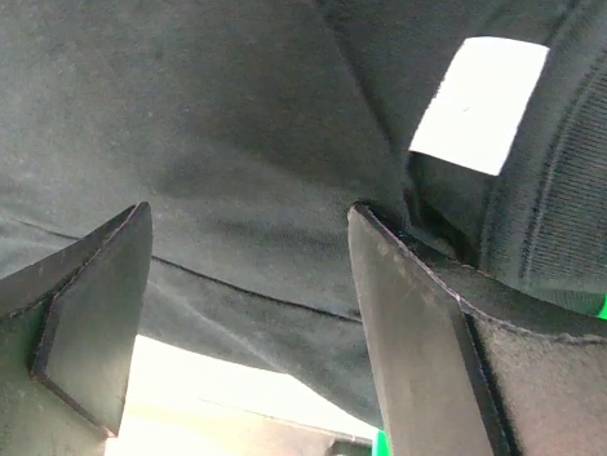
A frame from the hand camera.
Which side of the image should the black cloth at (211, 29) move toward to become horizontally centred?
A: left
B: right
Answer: B
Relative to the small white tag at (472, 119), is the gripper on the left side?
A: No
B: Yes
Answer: B
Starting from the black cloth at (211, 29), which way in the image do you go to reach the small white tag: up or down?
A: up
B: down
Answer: B
